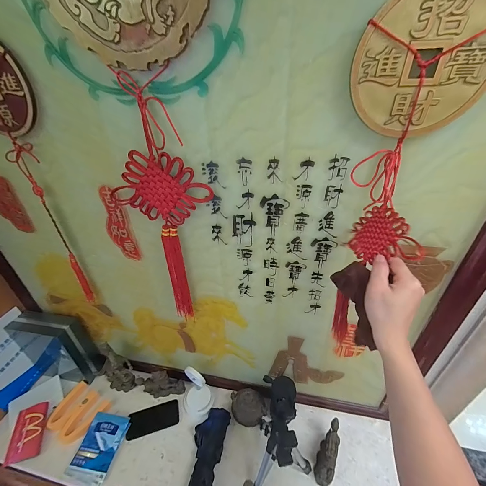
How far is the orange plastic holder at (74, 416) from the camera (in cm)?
78.1
